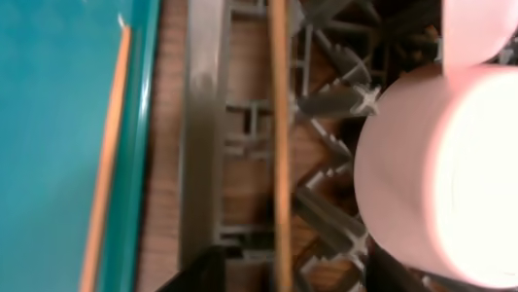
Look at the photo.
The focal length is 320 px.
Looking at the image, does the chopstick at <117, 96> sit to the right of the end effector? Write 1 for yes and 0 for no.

0

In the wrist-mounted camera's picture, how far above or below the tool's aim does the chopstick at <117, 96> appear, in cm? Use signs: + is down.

-2.7

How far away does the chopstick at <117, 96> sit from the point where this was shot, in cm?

16.6

